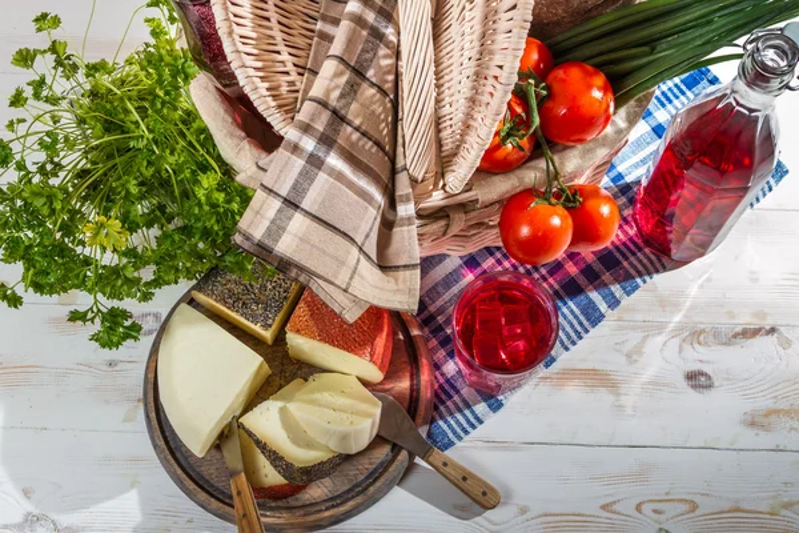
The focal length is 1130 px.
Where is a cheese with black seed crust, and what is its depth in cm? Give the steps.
Location: (289, 440)
Edge pixels: (260, 404), (321, 477)
Apparent size = √((321 - 260)² + (477 - 404)²) = 95 px
Physical size ≈ 8.3 cm
Depth = focal length · physical size / apparent size = 1130 · 8.3 / 95 = 98.7 cm
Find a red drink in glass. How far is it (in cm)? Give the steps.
Location: (504, 331)
Edge pixels: (485, 391), (521, 275)
Apparent size = √((521 - 485)² + (391 - 275)²) = 121 px
Physical size ≈ 10.9 cm
Depth = focal length · physical size / apparent size = 1130 · 10.9 / 121 = 101.8 cm
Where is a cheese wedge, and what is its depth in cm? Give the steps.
Location: (204, 377)
Edge pixels: (197, 311), (204, 455)
Apparent size = √((204 - 197)² + (455 - 311)²) = 144 px
Physical size ≈ 12.7 cm
Depth = focal length · physical size / apparent size = 1130 · 12.7 / 144 = 99.7 cm
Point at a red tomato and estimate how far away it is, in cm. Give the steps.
Location: (575, 104)
Edge pixels: (562, 143), (589, 65)
Apparent size = √((589 - 562)² + (143 - 65)²) = 83 px
Physical size ≈ 6.4 cm
Depth = focal length · physical size / apparent size = 1130 · 6.4 / 83 = 87.1 cm
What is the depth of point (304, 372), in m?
1.04
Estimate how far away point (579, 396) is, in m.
1.06
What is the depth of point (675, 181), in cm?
98.2
